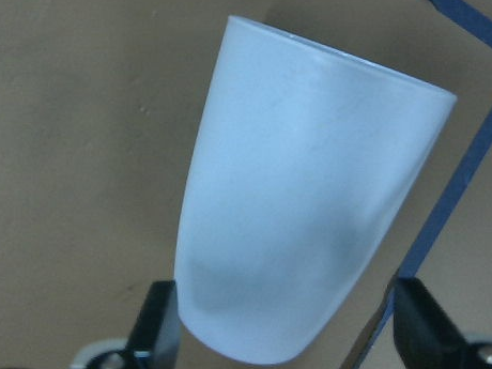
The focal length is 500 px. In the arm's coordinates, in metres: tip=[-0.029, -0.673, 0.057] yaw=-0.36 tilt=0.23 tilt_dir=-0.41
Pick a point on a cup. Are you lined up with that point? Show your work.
Cup: pixel (317, 137)
Going straight down, the gripper lands at: (279, 294)
Gap right in the image ~ 0.011 m
Gap up in the image ~ 0.053 m
Image right, in the arm's axes = (cos(yaw), sin(yaw)) = (cos(-0.36), sin(-0.36)) = (0.936, -0.352)
Image up, in the arm's axes = (-sin(yaw), cos(yaw)) = (0.352, 0.936)
Move = gap right * image right + gap up * image up = 0.011 * (0.936, -0.352) + 0.053 * (0.352, 0.936) = (0.029, 0.046) m
Target = tip + move = (-0.029, -0.673) + (0.029, 0.046) = (0.000, -0.627) m
Distance to move = sqrt(0.029**2 + 0.046**2) = 0.054 m
Lined up (within 0.02 m)? 0.054 >= 0.02, so no
